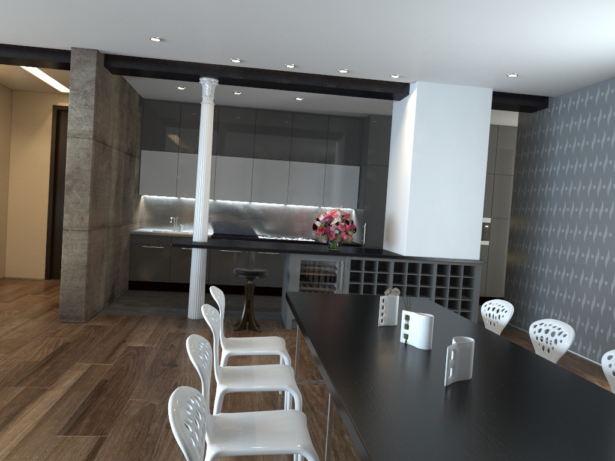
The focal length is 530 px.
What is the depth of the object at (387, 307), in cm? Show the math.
Edges: (390, 288), (387, 326)
Real span ≈ 23.7 cm
Span in pixels = √((390 - 387)² + (326 - 288)²) = 38 px
Depth = focal length · real span / span in pixels = 530 · 23.7 / 38 = 330.6 cm
